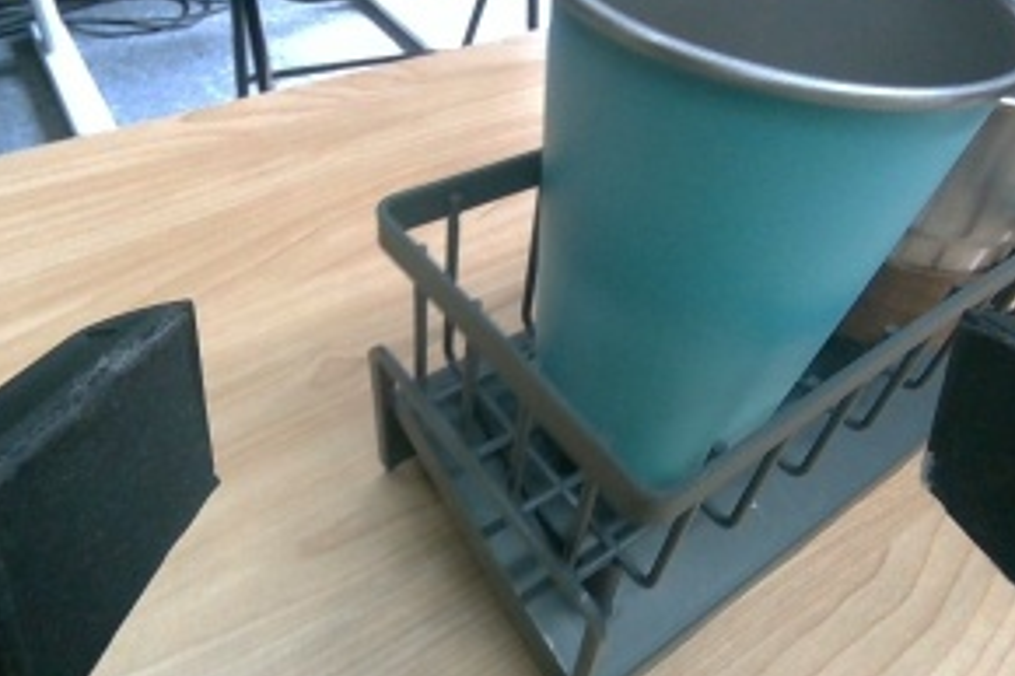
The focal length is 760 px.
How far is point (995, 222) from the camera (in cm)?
19.0
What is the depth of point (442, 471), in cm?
19.8
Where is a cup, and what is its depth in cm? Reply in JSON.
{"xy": [778, 124], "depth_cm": 10.6}
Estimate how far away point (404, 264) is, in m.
0.16
